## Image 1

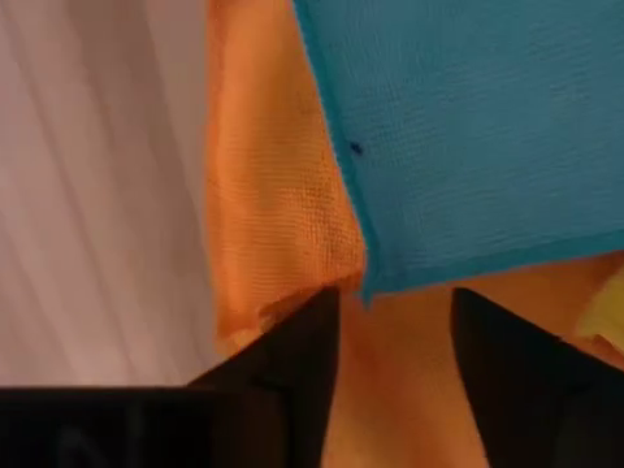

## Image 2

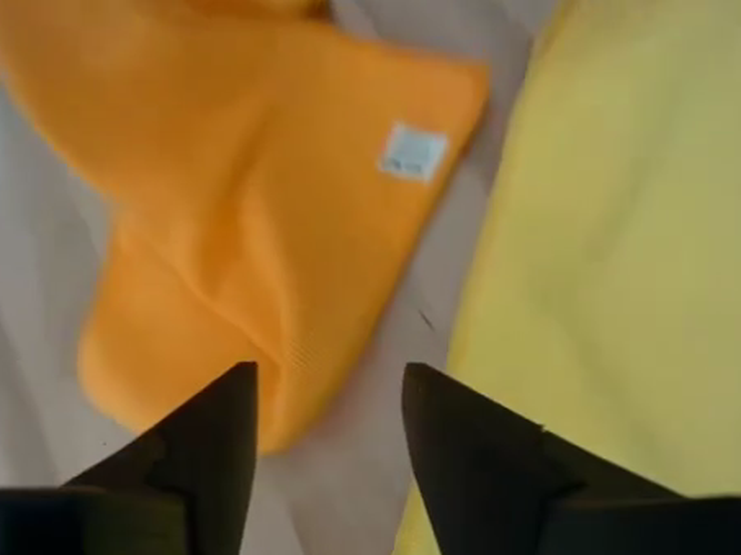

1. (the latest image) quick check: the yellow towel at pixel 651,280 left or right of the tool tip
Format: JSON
{"value": "right"}
